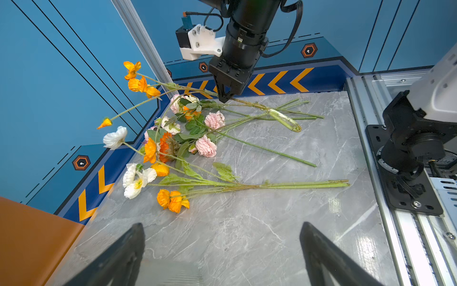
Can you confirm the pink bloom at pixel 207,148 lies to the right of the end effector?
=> no
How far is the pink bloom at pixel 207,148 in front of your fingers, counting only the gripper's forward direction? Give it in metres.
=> That'd be 0.349 metres.
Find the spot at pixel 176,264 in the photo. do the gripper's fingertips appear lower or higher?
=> In the photo, the gripper's fingertips appear higher than the spot at pixel 176,264.
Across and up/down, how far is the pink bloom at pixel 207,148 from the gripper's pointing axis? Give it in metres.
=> It's 0.041 metres left and 0.144 metres down in the gripper's frame.
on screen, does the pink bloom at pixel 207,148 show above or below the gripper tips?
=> In the photo, the pink bloom at pixel 207,148 is above the gripper tips.
